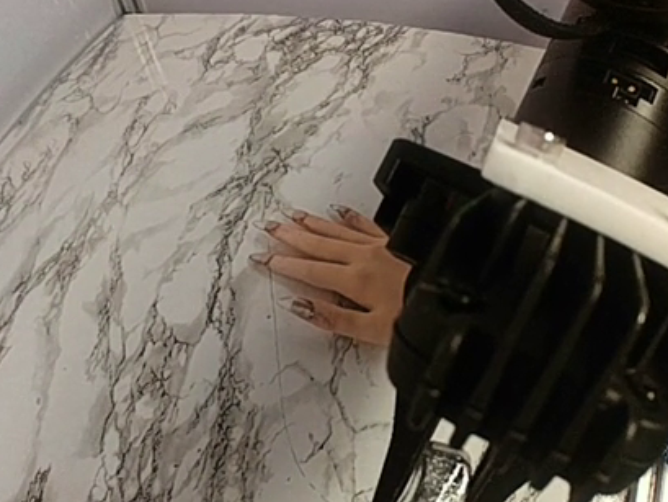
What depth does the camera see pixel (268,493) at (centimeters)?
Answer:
~31.9 centimeters
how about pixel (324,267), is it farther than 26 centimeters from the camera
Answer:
yes
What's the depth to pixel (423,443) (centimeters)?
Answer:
~13.8 centimeters
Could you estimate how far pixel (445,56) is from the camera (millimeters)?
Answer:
~557 millimeters
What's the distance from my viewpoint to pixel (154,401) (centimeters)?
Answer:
~36.7 centimeters
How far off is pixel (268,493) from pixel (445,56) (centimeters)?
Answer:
~45.7 centimeters
